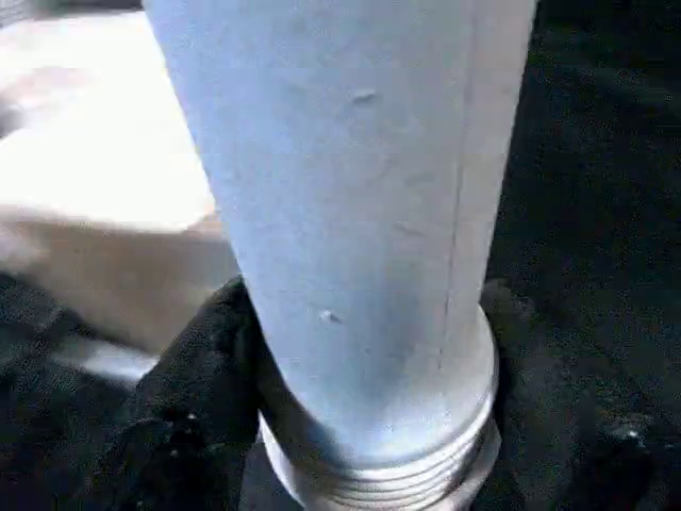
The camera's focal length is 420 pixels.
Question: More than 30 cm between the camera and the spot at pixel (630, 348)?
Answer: no

